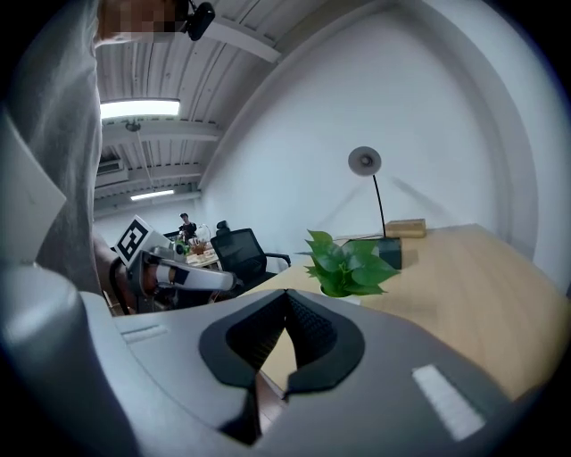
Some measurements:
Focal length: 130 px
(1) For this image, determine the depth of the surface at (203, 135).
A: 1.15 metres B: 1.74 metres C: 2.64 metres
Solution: B
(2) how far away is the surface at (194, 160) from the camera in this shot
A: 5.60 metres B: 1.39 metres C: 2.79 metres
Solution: C
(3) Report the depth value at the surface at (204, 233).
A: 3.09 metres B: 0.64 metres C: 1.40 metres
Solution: C
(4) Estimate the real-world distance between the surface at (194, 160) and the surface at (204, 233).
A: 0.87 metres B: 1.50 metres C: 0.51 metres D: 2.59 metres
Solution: D
